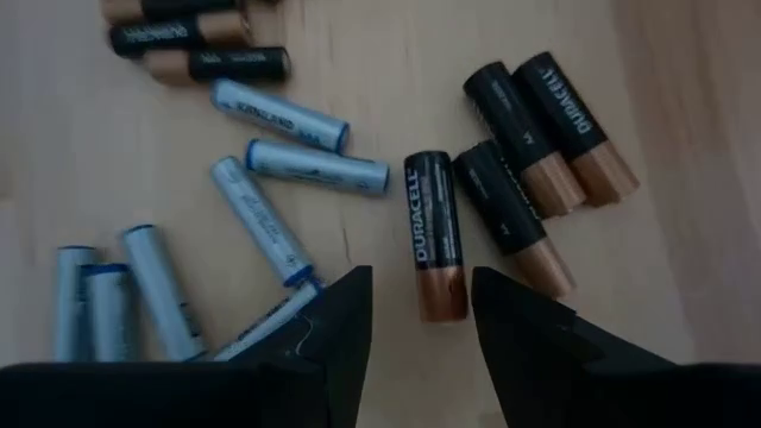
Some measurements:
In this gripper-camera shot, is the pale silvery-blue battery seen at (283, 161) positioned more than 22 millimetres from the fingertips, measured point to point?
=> Yes.
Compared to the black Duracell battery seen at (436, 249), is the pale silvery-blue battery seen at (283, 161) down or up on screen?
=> up
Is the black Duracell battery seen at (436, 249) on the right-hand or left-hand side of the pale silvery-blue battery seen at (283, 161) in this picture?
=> right
